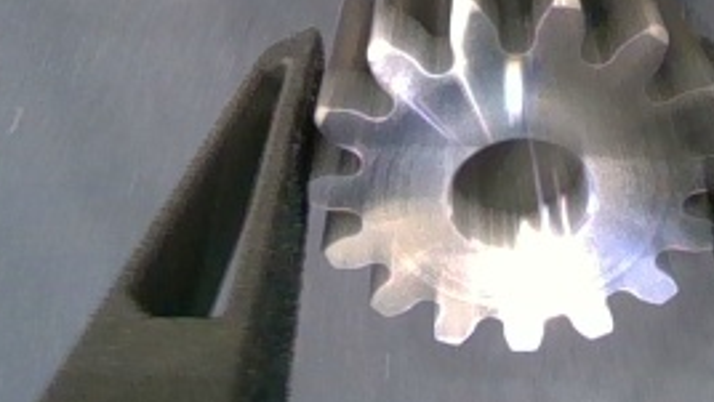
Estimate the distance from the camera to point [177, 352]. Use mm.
77 millimetres
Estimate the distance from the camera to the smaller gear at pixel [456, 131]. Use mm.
101 millimetres
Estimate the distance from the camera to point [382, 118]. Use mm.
100 millimetres
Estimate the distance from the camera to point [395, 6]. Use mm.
101 millimetres
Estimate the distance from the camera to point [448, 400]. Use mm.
192 millimetres
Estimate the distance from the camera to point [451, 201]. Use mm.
107 millimetres
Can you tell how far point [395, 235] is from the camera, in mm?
109 millimetres
